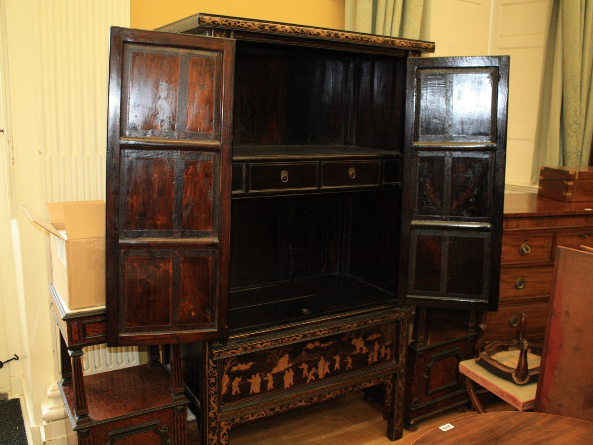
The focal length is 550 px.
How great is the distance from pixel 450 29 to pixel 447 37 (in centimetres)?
7

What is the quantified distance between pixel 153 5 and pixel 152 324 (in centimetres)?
152

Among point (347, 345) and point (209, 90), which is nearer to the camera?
point (209, 90)

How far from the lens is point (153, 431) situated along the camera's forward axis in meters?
2.18

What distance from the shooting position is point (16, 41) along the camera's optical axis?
7.22ft

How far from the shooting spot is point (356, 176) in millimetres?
2504

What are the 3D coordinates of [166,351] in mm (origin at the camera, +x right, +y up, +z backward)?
(-624, -622, -2626)

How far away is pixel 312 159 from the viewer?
236 cm

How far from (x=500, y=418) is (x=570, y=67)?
9.43 feet

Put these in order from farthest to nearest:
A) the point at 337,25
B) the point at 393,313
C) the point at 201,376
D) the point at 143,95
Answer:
the point at 337,25, the point at 393,313, the point at 201,376, the point at 143,95

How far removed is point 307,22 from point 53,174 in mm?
1586

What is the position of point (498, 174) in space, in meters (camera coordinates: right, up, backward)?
(0.92, 0.22, -2.50)

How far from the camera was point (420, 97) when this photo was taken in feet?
8.20

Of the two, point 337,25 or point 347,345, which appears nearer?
point 347,345

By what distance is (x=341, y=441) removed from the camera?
8.94 feet

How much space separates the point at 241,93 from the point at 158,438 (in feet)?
5.24

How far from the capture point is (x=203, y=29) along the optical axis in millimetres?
2013

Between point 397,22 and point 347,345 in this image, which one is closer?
point 347,345

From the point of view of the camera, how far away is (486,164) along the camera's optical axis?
2.50 m

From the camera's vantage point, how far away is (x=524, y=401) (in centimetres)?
222

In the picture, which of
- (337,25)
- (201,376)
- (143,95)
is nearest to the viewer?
(143,95)

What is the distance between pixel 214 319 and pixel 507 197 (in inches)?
82.7

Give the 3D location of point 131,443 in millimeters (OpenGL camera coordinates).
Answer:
(-647, -865, -2138)
